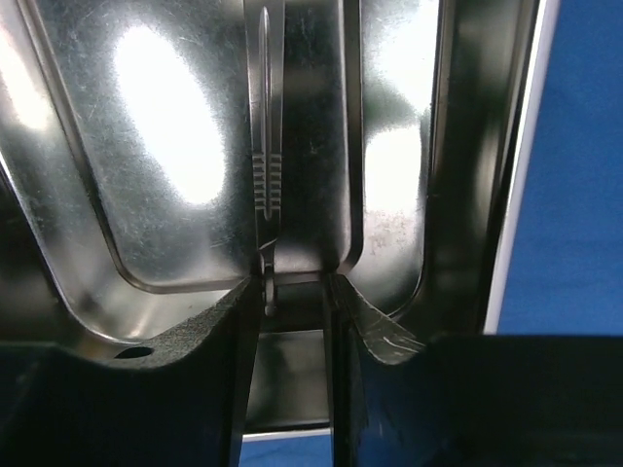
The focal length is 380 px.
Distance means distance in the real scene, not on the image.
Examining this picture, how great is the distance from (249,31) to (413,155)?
6.3 centimetres

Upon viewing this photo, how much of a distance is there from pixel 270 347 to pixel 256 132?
0.256ft

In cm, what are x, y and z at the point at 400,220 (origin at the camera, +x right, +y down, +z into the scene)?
(3.2, -0.6, 13.9)

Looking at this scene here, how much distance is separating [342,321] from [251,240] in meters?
0.059

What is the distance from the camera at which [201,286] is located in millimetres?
149

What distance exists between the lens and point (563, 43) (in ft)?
0.378

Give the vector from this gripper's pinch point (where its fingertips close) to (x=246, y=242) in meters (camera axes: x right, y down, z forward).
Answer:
(-0.016, -0.015, -0.008)

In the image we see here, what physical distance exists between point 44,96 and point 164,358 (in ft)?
0.323

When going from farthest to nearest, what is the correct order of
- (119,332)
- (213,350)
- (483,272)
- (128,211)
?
(119,332) → (128,211) → (483,272) → (213,350)

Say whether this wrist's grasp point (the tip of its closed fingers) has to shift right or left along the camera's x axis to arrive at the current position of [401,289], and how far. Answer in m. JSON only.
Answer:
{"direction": "right", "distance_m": 0.044}

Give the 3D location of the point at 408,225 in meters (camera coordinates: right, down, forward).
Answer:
(0.035, -0.004, 0.140)

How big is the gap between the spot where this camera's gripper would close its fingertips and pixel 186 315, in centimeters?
4.5

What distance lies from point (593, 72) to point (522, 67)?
0.064 metres

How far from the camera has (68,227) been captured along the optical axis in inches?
5.28

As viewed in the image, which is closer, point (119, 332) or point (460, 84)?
point (460, 84)

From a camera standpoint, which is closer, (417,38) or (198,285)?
(417,38)

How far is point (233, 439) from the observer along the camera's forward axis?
8.7cm

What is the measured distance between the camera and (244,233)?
0.458ft

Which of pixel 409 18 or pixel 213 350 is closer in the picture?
pixel 213 350

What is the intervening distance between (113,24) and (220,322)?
8.9 centimetres

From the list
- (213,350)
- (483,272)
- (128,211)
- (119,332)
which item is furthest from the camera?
(119,332)

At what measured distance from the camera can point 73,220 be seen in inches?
5.24

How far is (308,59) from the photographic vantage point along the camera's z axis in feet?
0.375

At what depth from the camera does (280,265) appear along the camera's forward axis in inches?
5.69

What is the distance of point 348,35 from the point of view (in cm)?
11.2

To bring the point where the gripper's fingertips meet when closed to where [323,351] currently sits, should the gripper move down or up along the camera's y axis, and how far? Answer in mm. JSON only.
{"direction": "down", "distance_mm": 26}

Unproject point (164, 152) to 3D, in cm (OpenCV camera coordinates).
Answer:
(-4.8, -2.7, 12.3)
